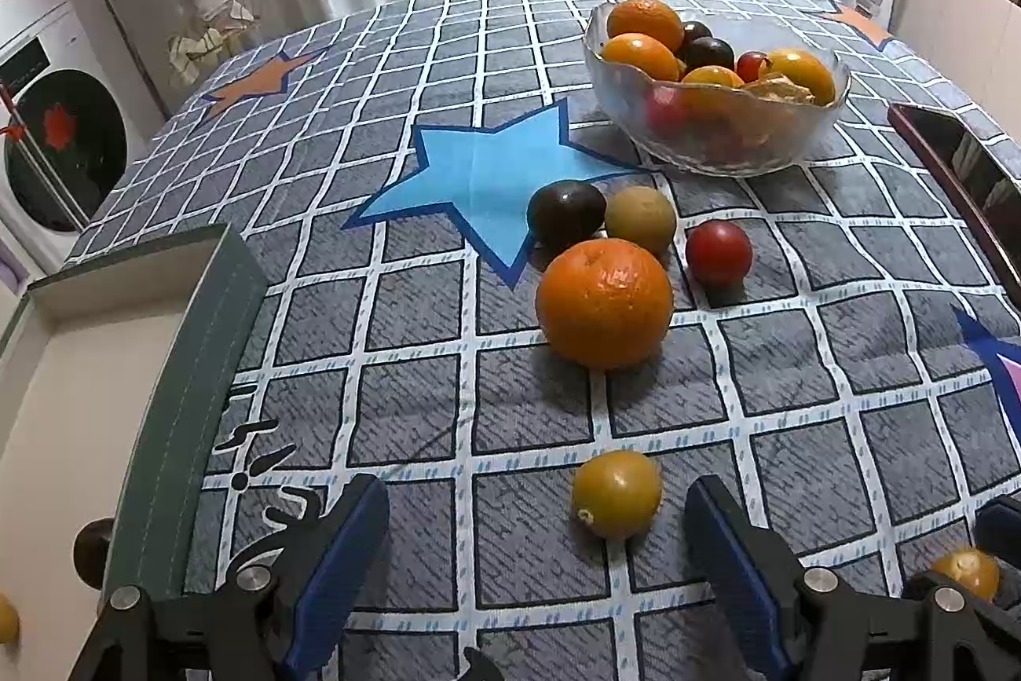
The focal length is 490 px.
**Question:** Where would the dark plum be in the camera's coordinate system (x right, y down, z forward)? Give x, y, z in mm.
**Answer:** (11, -49, 162)

